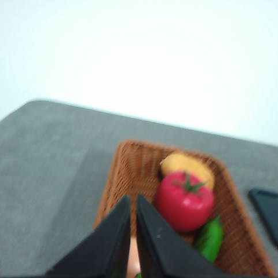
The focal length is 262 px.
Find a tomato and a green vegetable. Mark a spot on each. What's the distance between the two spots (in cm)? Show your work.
Tomato: at (184, 200), depth ≈ 35.2 cm
Green vegetable: at (209, 238), depth ≈ 33.7 cm
Gap in the image plane ≈ 5.4 cm
Depth gap = 35.2 − 33.7 = 1.5 cm
Total distance = √(gap in the image plane² + depth gap²) = √(5.4² + 1.5²) = 5.6 cm
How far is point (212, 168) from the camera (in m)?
0.48
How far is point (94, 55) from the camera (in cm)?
70.7
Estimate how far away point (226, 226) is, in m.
0.37
